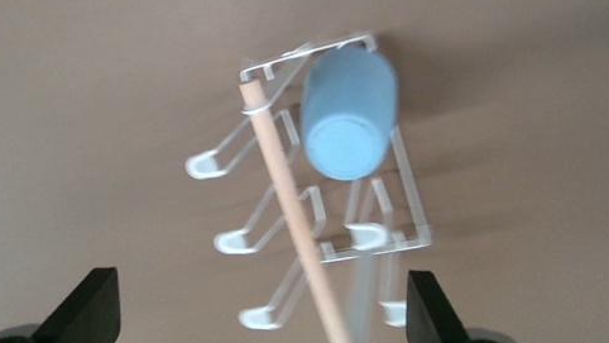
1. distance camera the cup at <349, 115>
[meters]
0.322 meters
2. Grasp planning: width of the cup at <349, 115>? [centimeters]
6.9 centimeters
